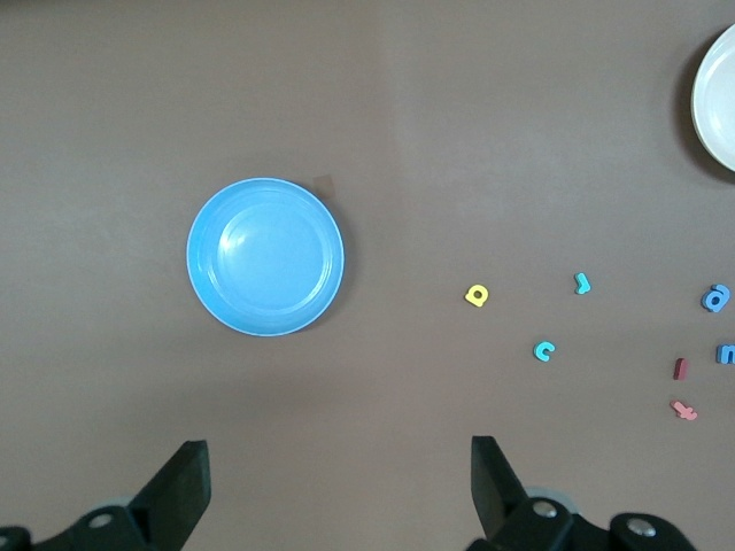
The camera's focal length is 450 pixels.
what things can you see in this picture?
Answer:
a blue plate, part of a white plate, some small colourful letter-shaped pieces and two dark gripper fingers on a greyish-brown surface.
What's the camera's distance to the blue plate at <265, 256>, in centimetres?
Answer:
It's roughly 57.5 cm from the lens.
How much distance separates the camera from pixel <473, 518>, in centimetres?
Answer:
60.2 cm, roughly.
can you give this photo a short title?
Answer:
plates and little letters on a plain surface
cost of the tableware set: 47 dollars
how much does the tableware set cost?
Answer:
47 dollars
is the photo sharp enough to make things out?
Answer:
yeah, it's reasonably clear
